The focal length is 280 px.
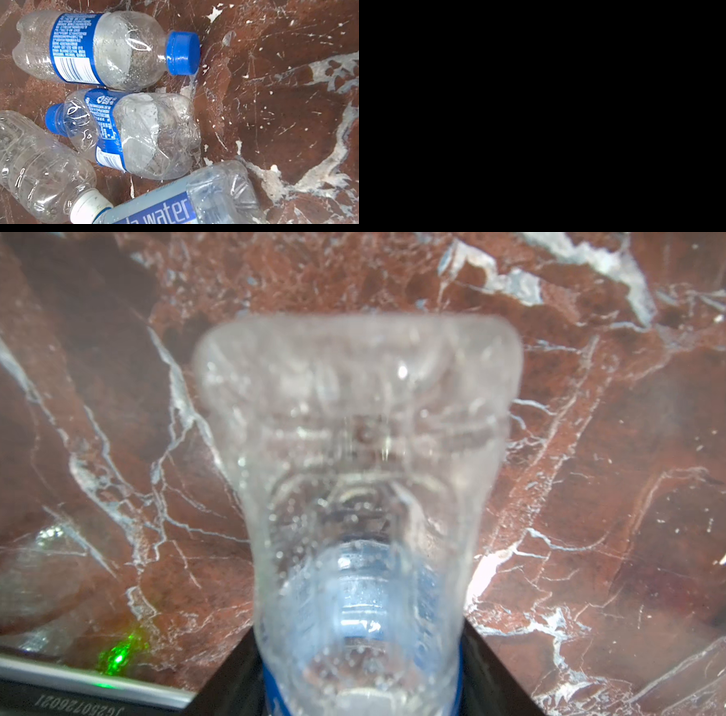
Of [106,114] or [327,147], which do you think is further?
[106,114]

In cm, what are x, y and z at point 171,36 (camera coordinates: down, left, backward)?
(-5.1, 0.6, -21.0)

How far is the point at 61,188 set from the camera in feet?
0.79

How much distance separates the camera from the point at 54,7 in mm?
331

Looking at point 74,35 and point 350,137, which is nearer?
point 350,137

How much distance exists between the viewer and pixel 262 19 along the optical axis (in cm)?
20.8

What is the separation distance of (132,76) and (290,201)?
5.51 inches

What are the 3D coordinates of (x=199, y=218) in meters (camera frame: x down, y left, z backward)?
(0.058, -0.011, -0.163)

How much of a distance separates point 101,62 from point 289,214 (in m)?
0.17

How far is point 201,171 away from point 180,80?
90 millimetres

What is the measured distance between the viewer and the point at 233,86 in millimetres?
217

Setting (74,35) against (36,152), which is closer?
(74,35)

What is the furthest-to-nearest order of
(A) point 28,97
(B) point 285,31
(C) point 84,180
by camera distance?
(A) point 28,97, (C) point 84,180, (B) point 285,31

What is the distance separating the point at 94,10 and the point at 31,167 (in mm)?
156

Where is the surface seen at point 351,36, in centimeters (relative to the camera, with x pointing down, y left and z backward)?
(-4.4, -10.7, -17.9)

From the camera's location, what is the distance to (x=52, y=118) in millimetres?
271

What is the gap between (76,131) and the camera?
261mm

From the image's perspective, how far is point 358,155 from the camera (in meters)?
0.17

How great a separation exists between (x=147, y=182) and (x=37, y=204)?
92 mm

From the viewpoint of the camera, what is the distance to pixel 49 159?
0.25m

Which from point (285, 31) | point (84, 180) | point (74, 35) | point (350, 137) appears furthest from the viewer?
point (84, 180)

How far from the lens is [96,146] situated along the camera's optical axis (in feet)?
0.80

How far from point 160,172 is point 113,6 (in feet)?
0.56
